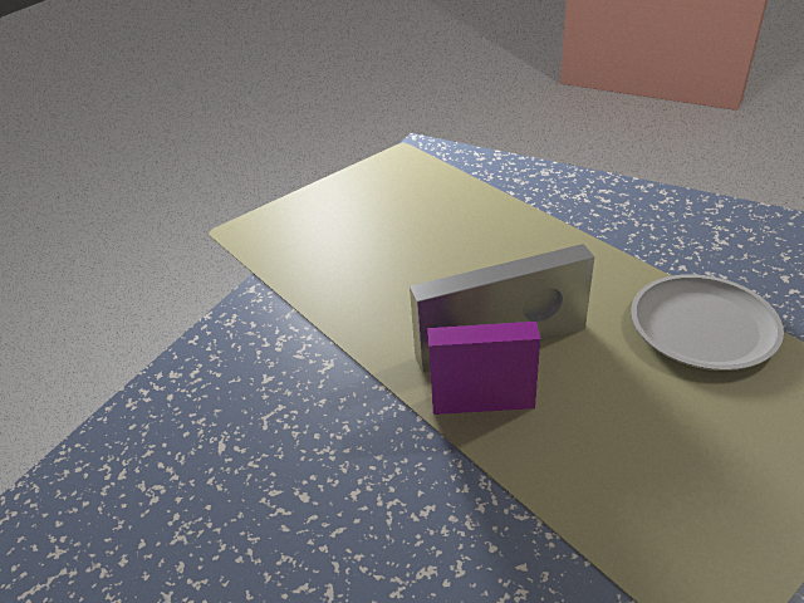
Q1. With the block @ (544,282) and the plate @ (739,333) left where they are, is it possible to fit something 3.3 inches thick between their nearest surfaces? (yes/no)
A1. no

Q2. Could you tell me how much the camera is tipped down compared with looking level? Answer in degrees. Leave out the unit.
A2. 40

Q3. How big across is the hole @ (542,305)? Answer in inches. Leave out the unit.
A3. 1.5

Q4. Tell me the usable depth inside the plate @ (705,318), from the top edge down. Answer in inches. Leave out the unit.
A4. 0.3

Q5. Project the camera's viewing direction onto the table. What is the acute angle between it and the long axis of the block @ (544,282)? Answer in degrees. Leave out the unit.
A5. 77

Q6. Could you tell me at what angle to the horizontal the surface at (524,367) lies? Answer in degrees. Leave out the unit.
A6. 90

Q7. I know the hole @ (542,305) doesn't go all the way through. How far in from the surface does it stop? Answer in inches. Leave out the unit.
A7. 0.3

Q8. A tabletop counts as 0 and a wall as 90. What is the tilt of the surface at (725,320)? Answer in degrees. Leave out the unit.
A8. 0

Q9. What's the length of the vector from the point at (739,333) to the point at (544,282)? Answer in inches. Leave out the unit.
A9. 7.5

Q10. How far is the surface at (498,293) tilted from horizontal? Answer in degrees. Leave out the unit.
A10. 90

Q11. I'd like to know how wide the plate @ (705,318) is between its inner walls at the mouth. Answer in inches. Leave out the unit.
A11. 4.8

